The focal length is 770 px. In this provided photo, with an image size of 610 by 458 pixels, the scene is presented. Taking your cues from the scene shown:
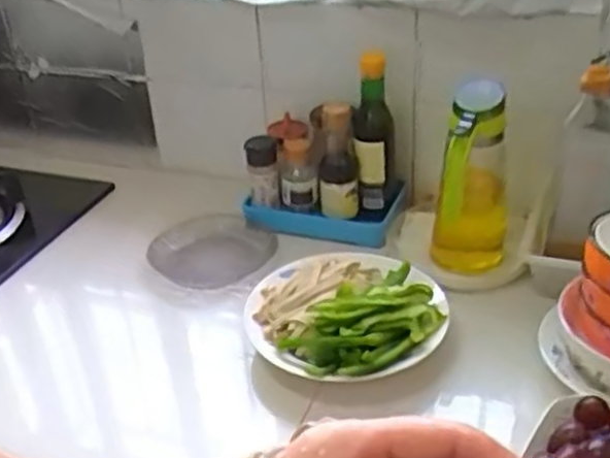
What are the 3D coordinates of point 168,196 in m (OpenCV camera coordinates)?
(-0.200, -0.047, 1.121)

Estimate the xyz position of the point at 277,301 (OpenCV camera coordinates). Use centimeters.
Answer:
(-2.7, 7.2, 75.9)

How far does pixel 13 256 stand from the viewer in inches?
44.90

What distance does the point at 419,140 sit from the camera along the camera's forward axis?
96.0 centimetres

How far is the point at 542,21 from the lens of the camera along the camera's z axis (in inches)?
31.48

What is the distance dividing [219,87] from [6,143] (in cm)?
40.9

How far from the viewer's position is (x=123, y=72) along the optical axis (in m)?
1.072

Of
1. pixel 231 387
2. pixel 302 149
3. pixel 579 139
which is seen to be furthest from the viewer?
pixel 231 387

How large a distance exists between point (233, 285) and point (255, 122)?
260mm

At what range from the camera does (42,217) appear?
1.140 metres

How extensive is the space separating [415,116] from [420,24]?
0.124 metres

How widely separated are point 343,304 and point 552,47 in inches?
13.41

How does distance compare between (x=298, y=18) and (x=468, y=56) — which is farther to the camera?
(x=298, y=18)

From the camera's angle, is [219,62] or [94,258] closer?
[219,62]

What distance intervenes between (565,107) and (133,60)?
1.917ft

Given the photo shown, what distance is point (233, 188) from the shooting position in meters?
1.095

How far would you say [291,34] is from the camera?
949 mm

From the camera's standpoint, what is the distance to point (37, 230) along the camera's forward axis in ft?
3.683

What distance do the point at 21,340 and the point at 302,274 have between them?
1.185 meters

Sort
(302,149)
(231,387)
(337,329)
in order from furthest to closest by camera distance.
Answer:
(231,387) > (302,149) > (337,329)

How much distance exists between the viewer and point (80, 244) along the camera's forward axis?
44.83 inches

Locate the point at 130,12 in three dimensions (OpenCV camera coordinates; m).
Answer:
(-0.235, -0.290, 1.034)
